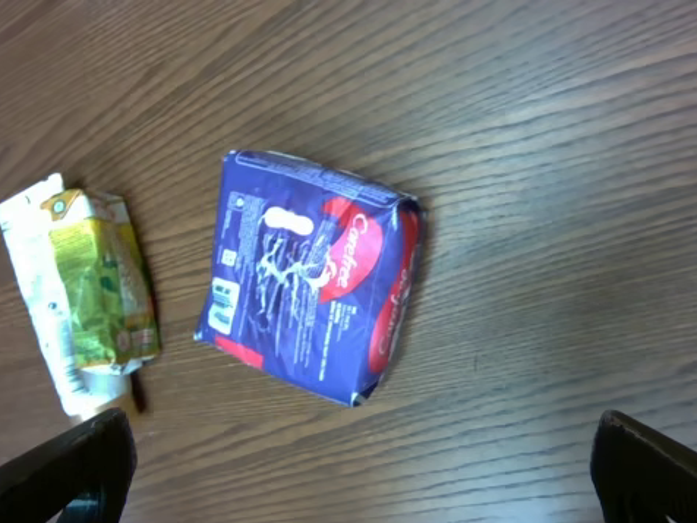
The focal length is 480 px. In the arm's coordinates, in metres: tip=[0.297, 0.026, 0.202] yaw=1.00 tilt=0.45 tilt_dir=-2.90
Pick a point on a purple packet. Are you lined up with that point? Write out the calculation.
Purple packet: pixel (317, 229)
Where the gripper would land: (476, 277)
Gap right in the image ≈ -0.080 m
Gap up in the image ≈ 0.031 m
Image right, in the arm's axes = (cos(yaw), sin(yaw)) = (cos(1.00), sin(1.00)) = (0.540, 0.841)
Image up, in the arm's axes = (-sin(yaw), cos(yaw)) = (-0.841, 0.540)
Move = gap right × image right + gap up × image up = -0.080 × (0.540, 0.841) + 0.031 × (-0.841, 0.540) = (-0.069, -0.051) m
Target = tip + move = (0.297, 0.026) + (-0.069, -0.051) = (0.228, -0.025) m
Distance to move = √((-0.069)² + (-0.051)²) = 0.086 m
Lined up (within 0.02 m)? 0.086 ≥ 0.02, so no
